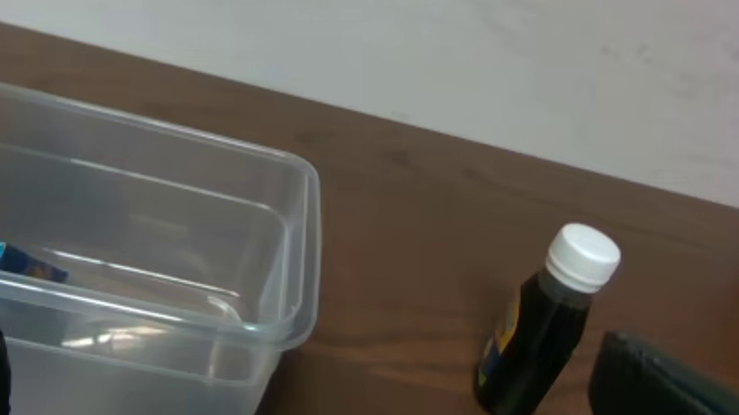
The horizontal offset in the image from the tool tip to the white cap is 13.4 cm to the right.
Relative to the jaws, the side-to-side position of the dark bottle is 11.7 cm to the right.
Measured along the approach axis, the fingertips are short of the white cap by 16.4 cm.
